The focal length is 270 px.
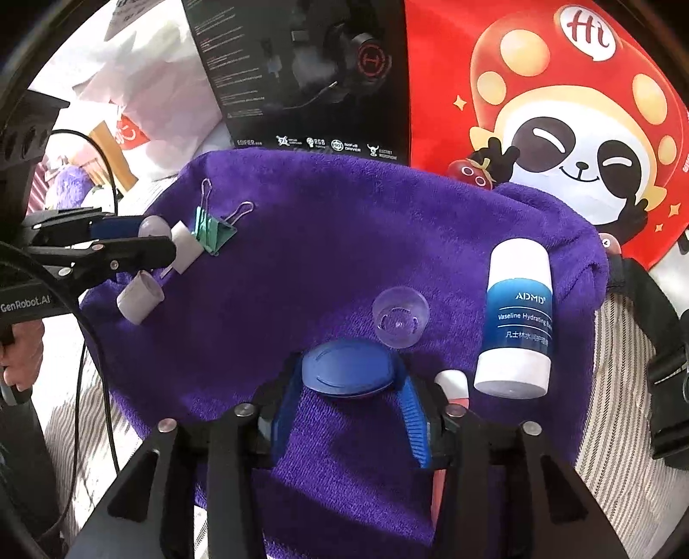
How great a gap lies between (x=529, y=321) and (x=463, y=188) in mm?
86

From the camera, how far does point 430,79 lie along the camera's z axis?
113 mm

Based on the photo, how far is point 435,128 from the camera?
140 millimetres

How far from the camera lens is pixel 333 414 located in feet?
0.384

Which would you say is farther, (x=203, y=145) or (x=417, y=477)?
(x=203, y=145)

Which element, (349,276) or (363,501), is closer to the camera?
(363,501)

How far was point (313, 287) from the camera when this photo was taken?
15.4 cm

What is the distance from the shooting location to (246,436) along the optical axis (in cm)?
6.7

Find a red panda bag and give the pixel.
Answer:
(560, 107)

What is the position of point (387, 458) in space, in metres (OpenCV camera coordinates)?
(0.017, 0.077, 0.104)

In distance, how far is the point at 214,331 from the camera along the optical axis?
0.483 ft

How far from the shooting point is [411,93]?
0.129 meters

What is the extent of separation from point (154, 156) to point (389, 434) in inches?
14.37

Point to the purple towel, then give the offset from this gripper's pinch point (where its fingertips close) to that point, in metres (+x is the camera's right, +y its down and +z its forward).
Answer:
[327, 241], offset (-0.016, -0.069, 0.039)

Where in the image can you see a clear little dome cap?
(400, 318)

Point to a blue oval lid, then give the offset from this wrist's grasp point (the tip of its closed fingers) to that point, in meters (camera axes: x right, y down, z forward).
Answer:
[348,371], offset (-0.002, -0.007, -0.034)

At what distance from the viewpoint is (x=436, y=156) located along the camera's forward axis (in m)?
0.156

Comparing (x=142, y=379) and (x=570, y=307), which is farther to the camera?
(x=142, y=379)

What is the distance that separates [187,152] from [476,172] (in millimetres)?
312

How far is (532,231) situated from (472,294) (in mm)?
53

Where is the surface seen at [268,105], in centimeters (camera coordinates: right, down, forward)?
(-7.5, -17.3, 19.1)
